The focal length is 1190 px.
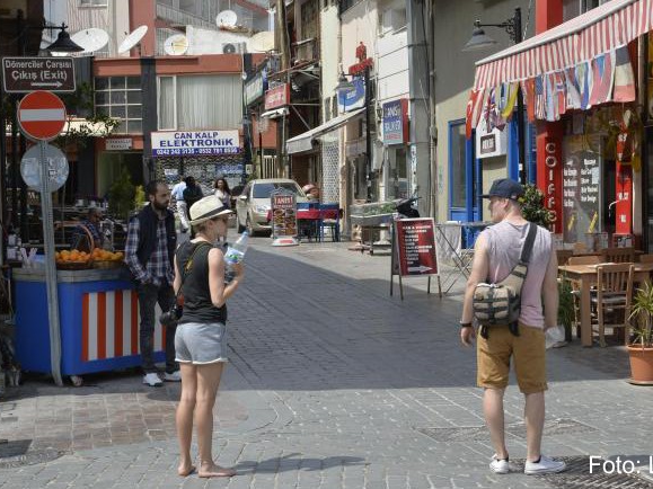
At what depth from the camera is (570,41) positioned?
44.8 feet

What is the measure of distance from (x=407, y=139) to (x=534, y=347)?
19971 millimetres

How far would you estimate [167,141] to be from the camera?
50963mm

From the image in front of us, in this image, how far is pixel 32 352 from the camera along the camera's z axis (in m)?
10.8

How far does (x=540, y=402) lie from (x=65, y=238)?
14599mm

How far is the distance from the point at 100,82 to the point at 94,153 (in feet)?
10.2

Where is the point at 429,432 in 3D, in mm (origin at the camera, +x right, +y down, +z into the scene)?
(731, 1337, 8481)

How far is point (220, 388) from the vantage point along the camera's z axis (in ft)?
34.2

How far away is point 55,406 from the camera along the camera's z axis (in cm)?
977

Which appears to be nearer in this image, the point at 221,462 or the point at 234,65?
the point at 221,462

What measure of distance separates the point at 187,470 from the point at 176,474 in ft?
0.30

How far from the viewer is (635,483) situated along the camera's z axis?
22.0 feet

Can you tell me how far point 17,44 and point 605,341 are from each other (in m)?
12.5

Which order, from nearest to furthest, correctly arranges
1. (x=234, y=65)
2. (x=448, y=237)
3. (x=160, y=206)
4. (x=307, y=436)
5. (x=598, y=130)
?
(x=307, y=436) → (x=160, y=206) → (x=598, y=130) → (x=448, y=237) → (x=234, y=65)

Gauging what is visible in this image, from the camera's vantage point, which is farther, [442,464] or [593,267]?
[593,267]

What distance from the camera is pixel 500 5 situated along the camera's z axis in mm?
21747

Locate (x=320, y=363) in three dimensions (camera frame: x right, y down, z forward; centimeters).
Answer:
(-6, 117, 1171)

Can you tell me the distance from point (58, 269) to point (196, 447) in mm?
3133

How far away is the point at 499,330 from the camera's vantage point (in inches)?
277

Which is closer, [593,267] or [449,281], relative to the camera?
[593,267]

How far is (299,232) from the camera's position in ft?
102

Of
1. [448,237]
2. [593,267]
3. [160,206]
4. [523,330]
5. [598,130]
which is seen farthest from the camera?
[448,237]

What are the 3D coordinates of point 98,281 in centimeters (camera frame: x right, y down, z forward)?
(-204, 33, 1071)
